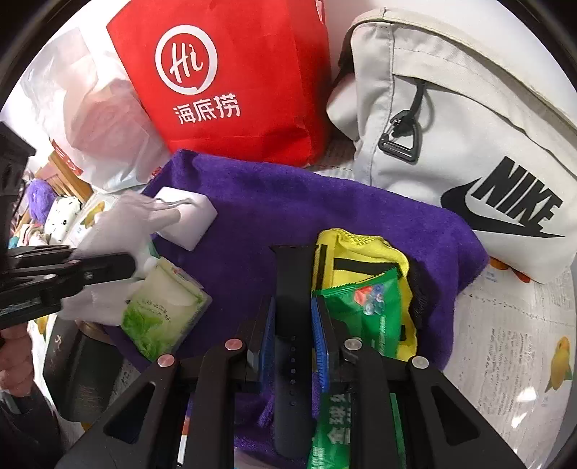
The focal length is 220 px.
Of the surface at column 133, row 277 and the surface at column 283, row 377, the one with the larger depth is the surface at column 133, row 277.
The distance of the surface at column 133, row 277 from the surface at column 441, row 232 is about 9.7 inches.
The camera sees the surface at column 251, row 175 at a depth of 8.3 inches.
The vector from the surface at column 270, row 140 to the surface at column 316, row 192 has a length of 3.1 inches.
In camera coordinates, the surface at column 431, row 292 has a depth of 5.3 inches.
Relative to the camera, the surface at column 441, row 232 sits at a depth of 5.7 inches.
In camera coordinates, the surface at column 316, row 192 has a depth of 7.6 inches.
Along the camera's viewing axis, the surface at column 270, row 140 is 8.4 inches out.
